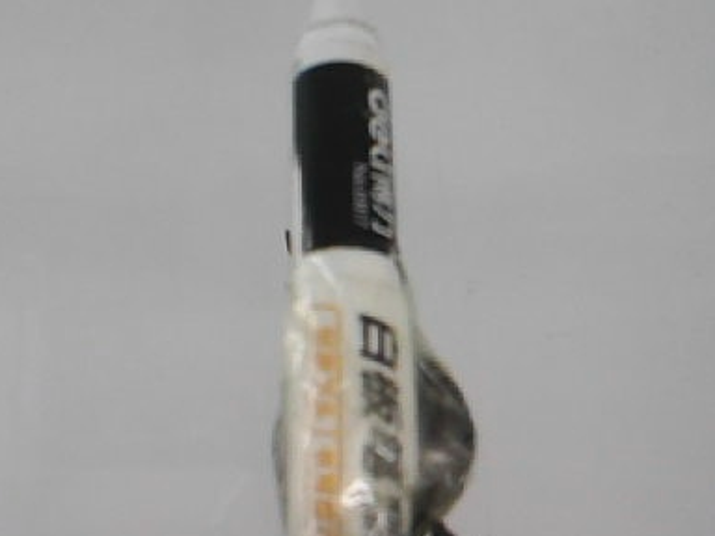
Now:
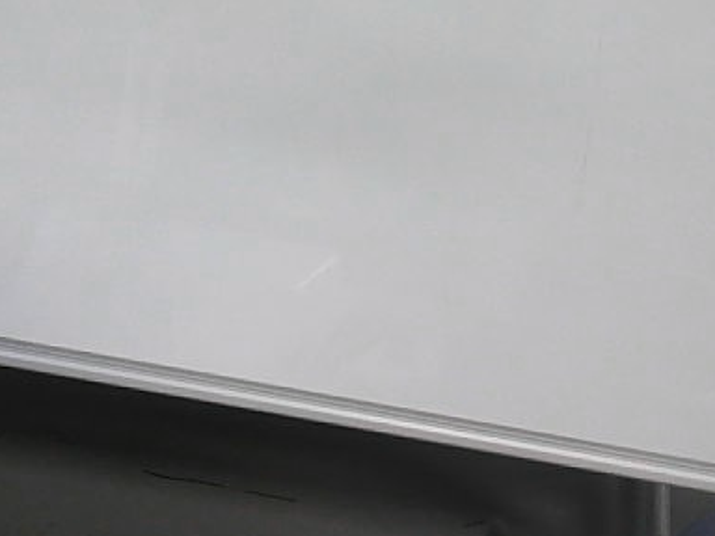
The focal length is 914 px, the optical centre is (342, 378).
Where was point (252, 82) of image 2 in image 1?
[111, 524]
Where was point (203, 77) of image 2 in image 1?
[55, 528]
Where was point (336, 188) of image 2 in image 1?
out of view
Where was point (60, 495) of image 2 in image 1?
out of view
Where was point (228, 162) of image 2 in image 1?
out of view
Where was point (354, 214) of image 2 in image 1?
out of view
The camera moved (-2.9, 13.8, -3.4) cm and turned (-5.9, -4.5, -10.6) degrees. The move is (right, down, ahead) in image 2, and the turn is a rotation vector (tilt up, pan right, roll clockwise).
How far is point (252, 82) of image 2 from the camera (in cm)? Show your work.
In image 1: (111, 524)
Lens distortion: small
Without the rotation = (111, 524) rotated by (5.9, 4.5, 10.6) degrees = (174, 390)
Shift in y = 390 - 82 = 308 px
Pixels from centre = 390 - 378 = 12 px
Depth = (focal length × move down - pixels from centre × move ahead) / shift = (914 × 13.8 - 12 × (-3.4)) / 308 = (12613.2 - (-40.8)) / 308 = 12654 / 308 = 41.1 cm
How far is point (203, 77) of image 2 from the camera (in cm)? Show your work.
In image 1: (55, 528)
Lens distortion: small
Without the rotation = (55, 528) rotated by (5.9, 4.5, 10.6) degrees = (121, 384)
Shift in y = 384 - 77 = 307 px
Pixels from centre = 384 - 378 = 6 px
Depth = (focal length × move down - pixels from centre × move ahead) / shift = (914 × 13.8 - 6 × (-3.4)) / 307 = (12613.2 - (-20.4)) / 307 = 12633.6 / 307 = 41.2 cm
